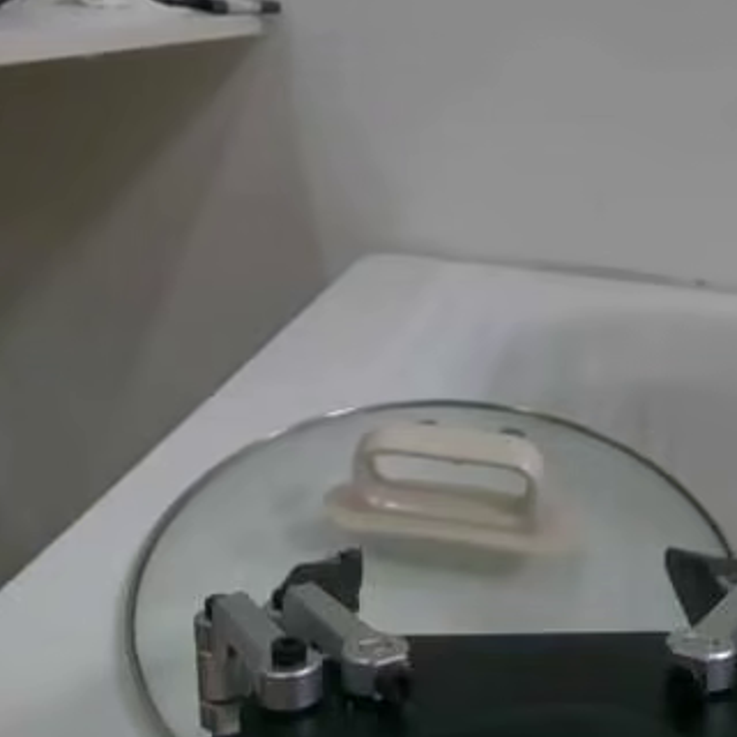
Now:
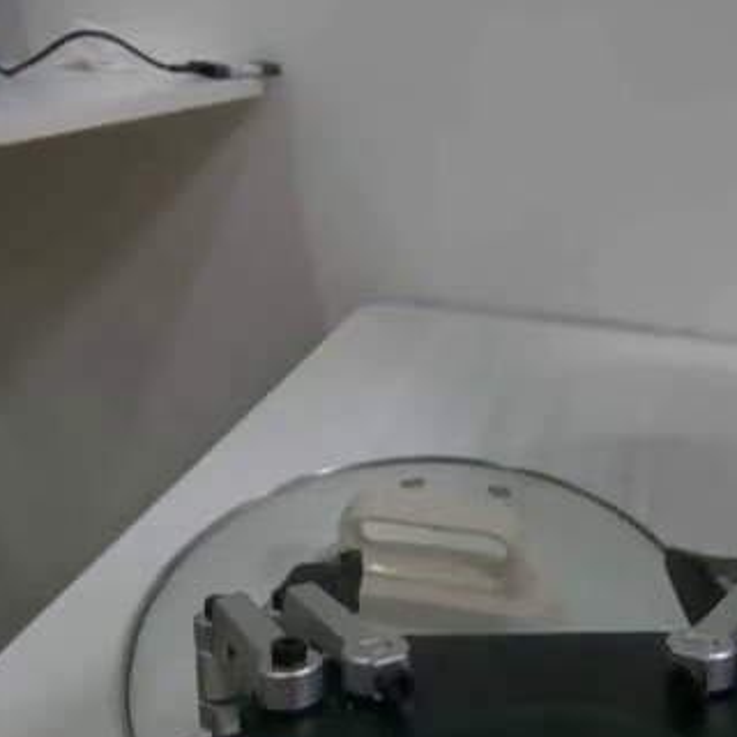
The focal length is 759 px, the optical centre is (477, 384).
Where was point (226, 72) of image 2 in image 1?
[224, 7]
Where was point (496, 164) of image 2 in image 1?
[503, 108]
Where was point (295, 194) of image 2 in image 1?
[295, 140]
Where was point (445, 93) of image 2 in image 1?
[451, 32]
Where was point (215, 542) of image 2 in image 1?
[220, 483]
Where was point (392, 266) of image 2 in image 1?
[395, 214]
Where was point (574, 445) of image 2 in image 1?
[586, 391]
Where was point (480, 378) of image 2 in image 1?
[487, 326]
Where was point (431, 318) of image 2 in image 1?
[436, 268]
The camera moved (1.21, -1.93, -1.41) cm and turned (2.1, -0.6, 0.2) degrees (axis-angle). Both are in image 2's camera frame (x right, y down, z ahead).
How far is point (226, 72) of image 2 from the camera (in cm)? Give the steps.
Match in image 1: (224, 7)
Lens distortion: small
With the camera's turn undone = (224, 7) rotated by (-2.1, 0.6, -0.2) degrees = (236, 43)
Parallax in y = 43 - 72 = -29 px
Pixels from centre = 43 - 384 = -341 px
Depth = (focal length * move down - pixels from centre * move ahead) / parallax = (759 * (-1.93) - (-341) * (-1.41)) / (-29) = (-1464.87 - 480.81) / (-29) = -1945.68 / (-29) = 67.1 cm
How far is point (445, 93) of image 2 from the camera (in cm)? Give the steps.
Match in image 1: (451, 32)
Lens distortion: small
With the camera's turn undone = (451, 32) rotated by (-2.1, 0.6, -0.2) degrees = (458, 65)
Parallax in y = 65 - 93 = -28 px
Pixels from centre = 65 - 384 = -319 px
Depth = (focal length * move down - pixels from centre * move ahead) / parallax = (759 * (-1.93) - (-319) * (-1.41)) / (-28) = (-1464.87 - 449.79) / (-28) = -1914.66 / (-28) = 68.4 cm
